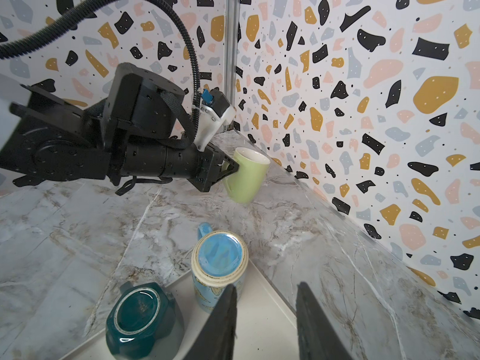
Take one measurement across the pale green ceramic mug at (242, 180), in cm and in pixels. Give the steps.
Actual size ~ 12.1 cm
Opposite edges: (235, 201), (255, 150)
Size in pixels = sqrt((255 - 235)**2 + (201 - 150)**2) = 55 px
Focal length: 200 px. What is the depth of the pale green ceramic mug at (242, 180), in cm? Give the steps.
Distance = focal length * actual size / size in pixels = 200 * 12.1 / 55 = 44.0 cm
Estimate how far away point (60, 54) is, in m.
0.441
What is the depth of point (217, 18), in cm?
61.5
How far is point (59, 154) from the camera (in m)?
0.198
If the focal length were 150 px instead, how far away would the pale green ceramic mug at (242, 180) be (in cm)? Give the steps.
Distance = focal length * actual size / size in pixels = 150 * 12.1 / 55 = 33.0 cm
